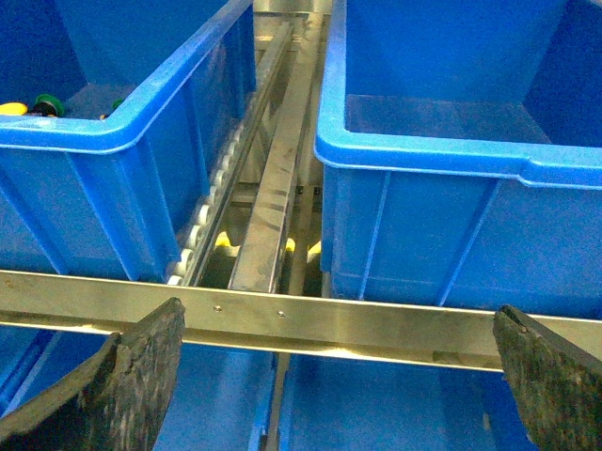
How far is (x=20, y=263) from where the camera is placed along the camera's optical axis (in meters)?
0.33

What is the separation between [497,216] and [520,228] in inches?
0.82

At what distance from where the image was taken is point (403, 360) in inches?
12.53

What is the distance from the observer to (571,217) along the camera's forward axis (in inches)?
8.84

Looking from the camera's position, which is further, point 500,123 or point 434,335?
point 500,123

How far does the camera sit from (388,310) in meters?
0.28

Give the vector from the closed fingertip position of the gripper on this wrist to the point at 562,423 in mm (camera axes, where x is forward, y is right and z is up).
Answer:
(-23, 46, -19)

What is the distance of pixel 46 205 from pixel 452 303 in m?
0.33

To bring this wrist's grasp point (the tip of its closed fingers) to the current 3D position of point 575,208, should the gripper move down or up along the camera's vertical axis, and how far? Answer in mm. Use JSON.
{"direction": "up", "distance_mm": 35}

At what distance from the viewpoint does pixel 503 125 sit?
56.4cm

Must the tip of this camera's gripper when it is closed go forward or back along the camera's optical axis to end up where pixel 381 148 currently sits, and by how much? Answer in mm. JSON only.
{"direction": "forward", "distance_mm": 101}

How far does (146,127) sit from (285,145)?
265 millimetres

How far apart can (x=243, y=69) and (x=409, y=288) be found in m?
0.39

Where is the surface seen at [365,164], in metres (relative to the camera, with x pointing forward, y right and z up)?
(0.210, 0.036, 0.037)

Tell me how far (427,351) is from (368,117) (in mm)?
389

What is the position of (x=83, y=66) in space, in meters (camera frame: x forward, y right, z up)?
(0.637, -0.374, 0.282)

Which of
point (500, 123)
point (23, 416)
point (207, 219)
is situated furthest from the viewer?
point (500, 123)

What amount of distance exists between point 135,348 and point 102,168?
201 millimetres

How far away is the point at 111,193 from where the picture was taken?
0.847ft

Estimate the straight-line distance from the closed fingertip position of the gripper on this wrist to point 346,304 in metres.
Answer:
0.19

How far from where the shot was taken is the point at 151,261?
314mm

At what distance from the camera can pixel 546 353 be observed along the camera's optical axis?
3.22 inches

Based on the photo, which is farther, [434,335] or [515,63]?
[515,63]

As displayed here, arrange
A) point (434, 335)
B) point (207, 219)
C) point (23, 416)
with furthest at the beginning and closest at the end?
point (207, 219)
point (434, 335)
point (23, 416)

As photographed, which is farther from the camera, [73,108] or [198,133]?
[73,108]

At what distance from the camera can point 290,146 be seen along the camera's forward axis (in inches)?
19.53

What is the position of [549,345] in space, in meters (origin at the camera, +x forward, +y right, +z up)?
(0.081, 0.054, -0.025)
